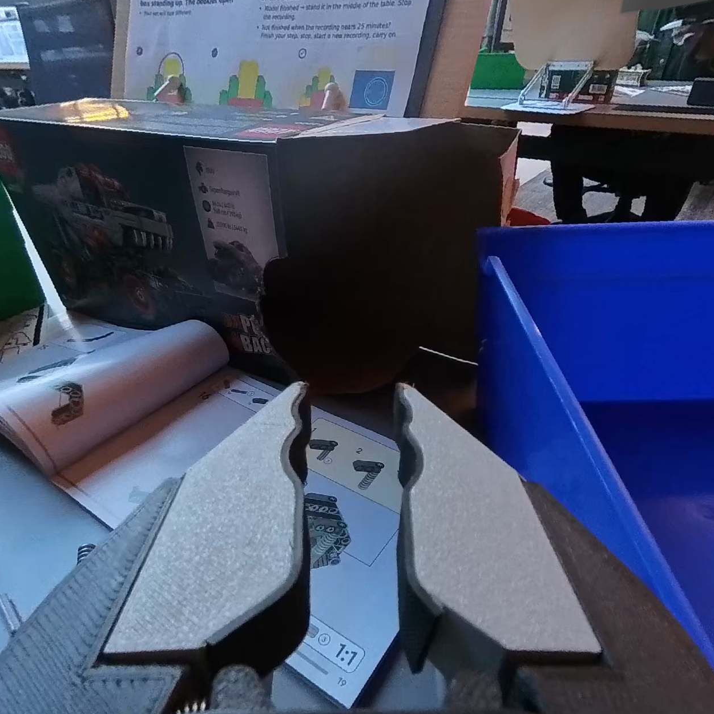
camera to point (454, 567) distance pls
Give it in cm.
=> 7.1 centimetres.
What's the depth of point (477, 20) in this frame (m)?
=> 0.326 metres.
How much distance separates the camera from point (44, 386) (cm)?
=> 24.1 centimetres.
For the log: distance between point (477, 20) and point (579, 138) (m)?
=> 1.397 metres.
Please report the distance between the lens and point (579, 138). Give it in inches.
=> 59.8 inches.
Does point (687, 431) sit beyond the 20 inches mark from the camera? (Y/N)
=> N.
